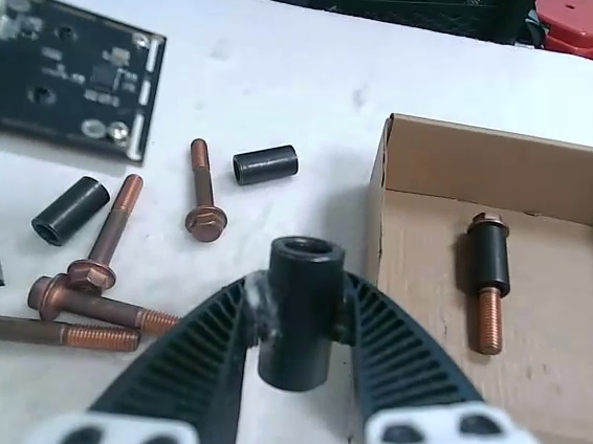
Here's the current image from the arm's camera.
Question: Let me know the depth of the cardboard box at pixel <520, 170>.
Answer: Looks like 0.252 m.

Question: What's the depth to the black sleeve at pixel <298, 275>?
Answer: 0.116 m or so.

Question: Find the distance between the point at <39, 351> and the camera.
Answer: Depth: 0.201 m.

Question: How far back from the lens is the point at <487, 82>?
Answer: Depth: 0.378 m.

